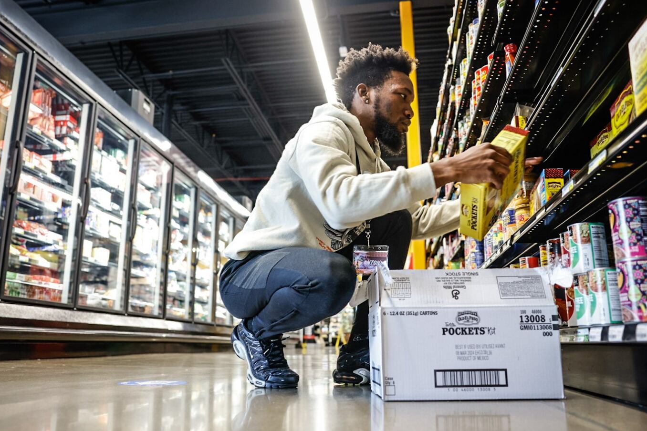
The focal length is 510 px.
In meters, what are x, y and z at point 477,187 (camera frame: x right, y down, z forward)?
(0.53, -0.10, 1.78)

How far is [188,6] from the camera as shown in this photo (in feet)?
23.0

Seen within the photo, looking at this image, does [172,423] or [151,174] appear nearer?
[172,423]

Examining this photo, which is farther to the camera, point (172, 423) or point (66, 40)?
point (66, 40)

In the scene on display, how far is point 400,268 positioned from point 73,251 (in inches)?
137

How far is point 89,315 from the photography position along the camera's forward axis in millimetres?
4715

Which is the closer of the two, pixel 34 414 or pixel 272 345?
pixel 34 414

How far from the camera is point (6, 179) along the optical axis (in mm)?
3728

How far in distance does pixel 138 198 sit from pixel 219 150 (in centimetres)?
708

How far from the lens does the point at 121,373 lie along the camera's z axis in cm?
286

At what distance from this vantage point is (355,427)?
3.68 ft

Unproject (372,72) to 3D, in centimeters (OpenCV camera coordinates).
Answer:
(23, -67, 241)

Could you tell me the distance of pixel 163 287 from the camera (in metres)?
6.57

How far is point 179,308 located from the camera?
7.46 metres

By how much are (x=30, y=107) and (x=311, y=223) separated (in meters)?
3.29

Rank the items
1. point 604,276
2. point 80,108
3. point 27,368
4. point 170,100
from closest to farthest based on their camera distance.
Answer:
point 604,276 < point 27,368 < point 80,108 < point 170,100

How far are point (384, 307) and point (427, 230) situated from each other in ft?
3.09

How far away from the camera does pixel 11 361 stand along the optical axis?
3602 millimetres

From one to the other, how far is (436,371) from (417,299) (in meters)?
0.23

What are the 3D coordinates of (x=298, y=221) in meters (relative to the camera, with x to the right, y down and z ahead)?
(-0.09, 0.02, 1.97)

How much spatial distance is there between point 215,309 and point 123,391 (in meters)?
7.00

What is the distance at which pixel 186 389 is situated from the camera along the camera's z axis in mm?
2008

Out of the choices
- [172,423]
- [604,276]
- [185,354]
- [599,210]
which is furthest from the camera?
[185,354]
